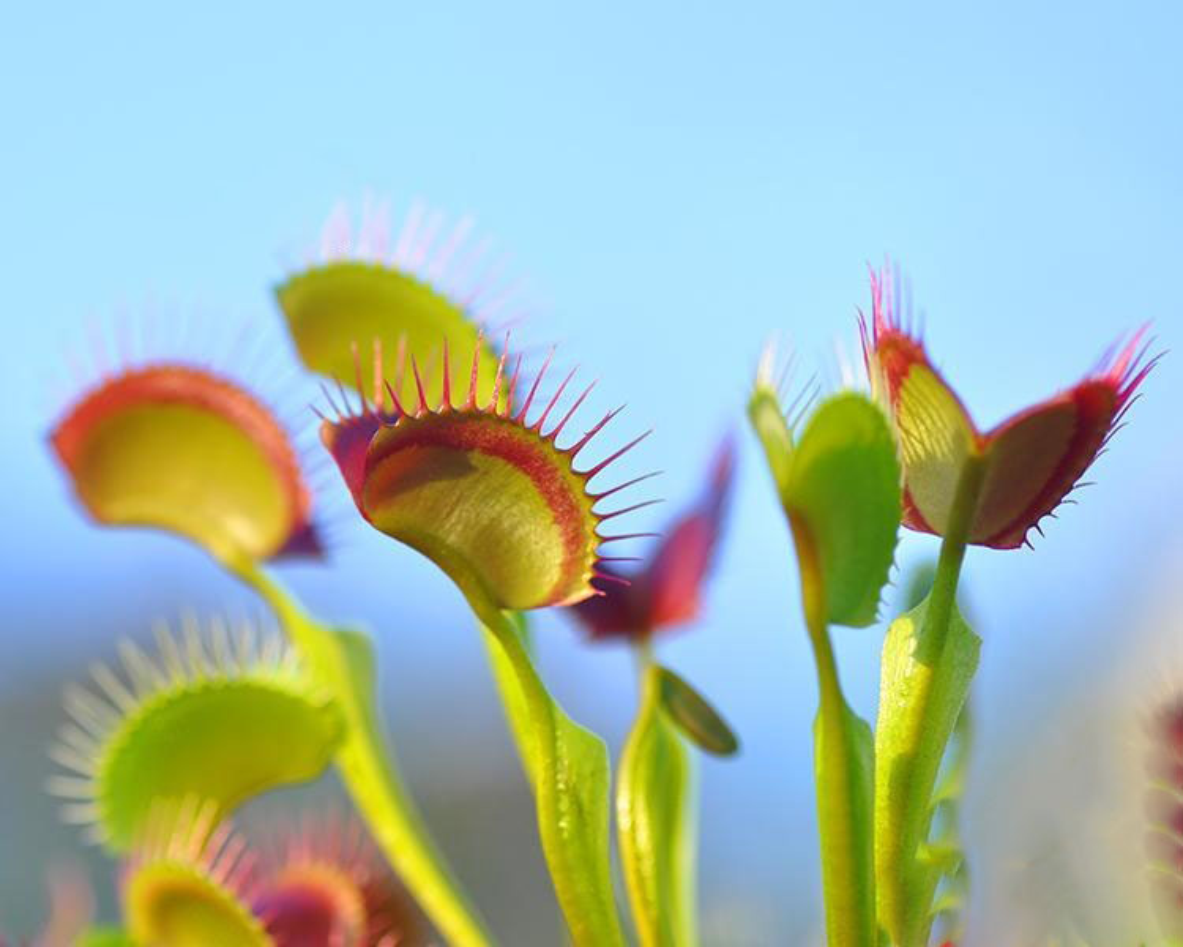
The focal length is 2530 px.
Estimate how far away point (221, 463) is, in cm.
24.3
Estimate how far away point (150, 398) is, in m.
0.241
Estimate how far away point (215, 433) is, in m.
0.241
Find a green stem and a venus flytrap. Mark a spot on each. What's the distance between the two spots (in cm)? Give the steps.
Green stem: pixel (928, 733), depth ≈ 19.2 cm
Venus flytrap: pixel (191, 729), depth ≈ 23.1 cm
Gap across the image ≈ 6.2 cm
Depth gap = 23.1 - 19.2 = 3.9 cm
Total distance = sqrt(gap across the image^2 + depth gap^2) = sqrt(6.2^2 + 3.9^2) = 7.3 cm
